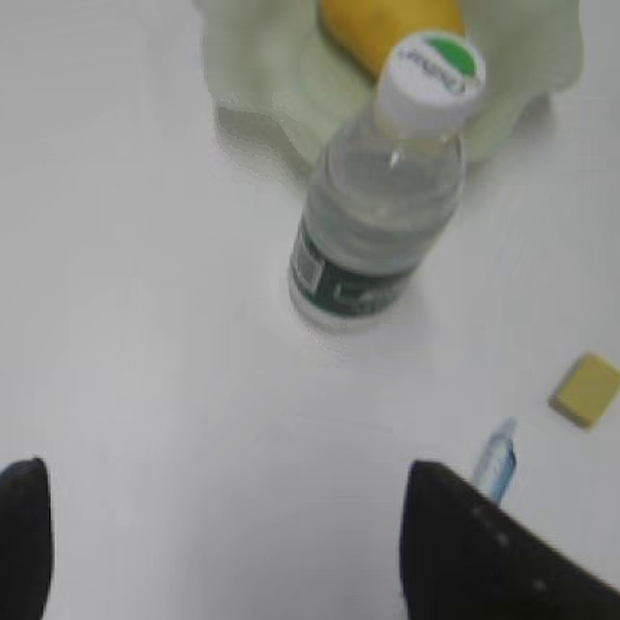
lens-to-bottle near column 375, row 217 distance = 11 inches
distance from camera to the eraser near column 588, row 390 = 14 inches
